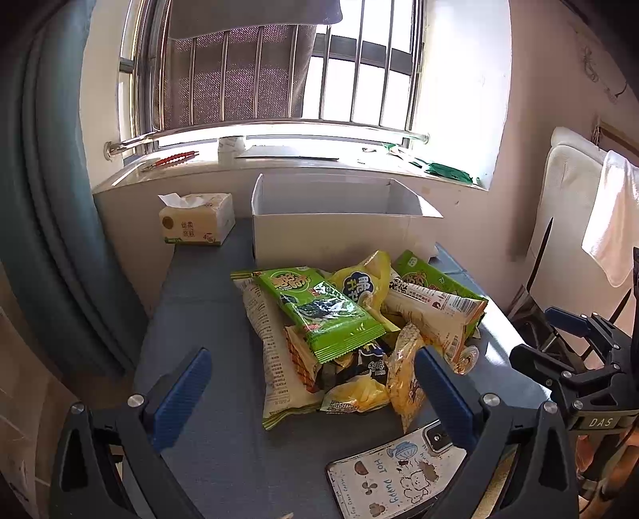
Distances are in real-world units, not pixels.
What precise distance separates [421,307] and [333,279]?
106mm

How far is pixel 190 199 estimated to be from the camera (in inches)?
16.79

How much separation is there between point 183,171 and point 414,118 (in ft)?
3.368

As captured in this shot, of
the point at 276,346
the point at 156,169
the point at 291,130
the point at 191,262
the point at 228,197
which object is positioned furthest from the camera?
the point at 291,130

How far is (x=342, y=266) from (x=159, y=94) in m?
0.969

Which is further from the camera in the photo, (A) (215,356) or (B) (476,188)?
(B) (476,188)

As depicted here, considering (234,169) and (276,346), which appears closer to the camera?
(276,346)

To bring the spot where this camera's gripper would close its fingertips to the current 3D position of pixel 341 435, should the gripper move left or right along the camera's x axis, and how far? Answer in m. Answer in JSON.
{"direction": "right", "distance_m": 0.026}

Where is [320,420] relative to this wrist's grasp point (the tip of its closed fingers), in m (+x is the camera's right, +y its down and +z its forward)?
(0.006, 0.107, 0.084)

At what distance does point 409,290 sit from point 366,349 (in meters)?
0.102

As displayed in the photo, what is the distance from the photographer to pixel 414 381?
0.202 metres

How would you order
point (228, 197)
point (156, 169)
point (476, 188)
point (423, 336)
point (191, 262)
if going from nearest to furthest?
point (423, 336), point (191, 262), point (228, 197), point (156, 169), point (476, 188)

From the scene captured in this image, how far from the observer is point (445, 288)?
0.308m

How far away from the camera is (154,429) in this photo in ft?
0.177

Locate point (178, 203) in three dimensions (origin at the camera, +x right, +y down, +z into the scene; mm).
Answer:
(-259, -139, 401)

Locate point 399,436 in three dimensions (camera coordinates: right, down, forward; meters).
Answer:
(0.085, 0.160, 0.199)

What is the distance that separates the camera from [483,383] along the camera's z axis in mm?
244

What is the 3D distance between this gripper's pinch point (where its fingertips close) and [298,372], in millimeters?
90

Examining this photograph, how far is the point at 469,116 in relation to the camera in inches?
24.19

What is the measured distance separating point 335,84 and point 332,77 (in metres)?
0.032

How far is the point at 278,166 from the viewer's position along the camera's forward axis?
1.679ft

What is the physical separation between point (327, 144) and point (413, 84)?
0.543m

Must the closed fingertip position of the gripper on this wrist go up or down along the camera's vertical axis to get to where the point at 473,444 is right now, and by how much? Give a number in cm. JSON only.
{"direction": "down", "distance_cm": 1.8}

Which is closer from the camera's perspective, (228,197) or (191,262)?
(191,262)

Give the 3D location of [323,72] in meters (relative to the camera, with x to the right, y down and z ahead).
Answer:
(0.033, -0.773, 0.691)

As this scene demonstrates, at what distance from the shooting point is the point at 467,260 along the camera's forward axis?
0.807m

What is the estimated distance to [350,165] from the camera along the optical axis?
570 mm
